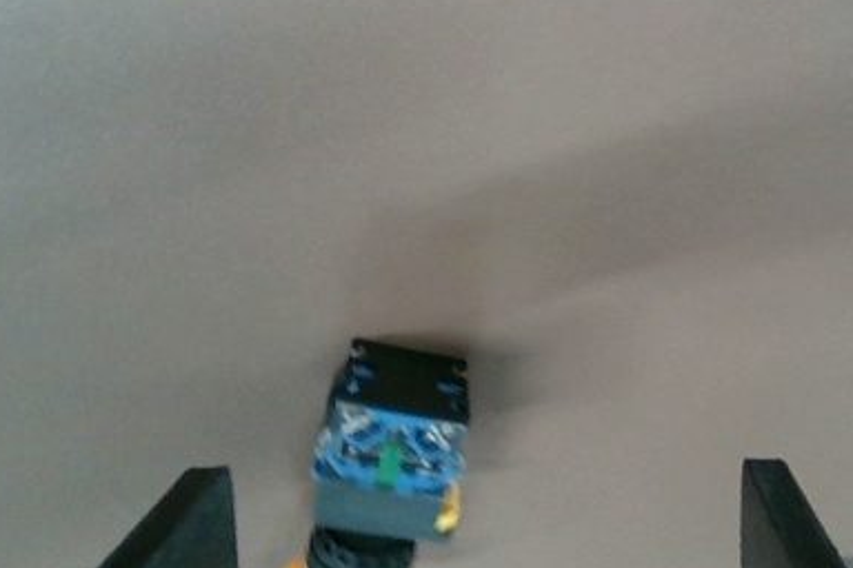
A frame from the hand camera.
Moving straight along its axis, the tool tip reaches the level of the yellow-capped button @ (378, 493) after 51 millimeters.
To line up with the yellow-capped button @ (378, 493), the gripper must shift left.
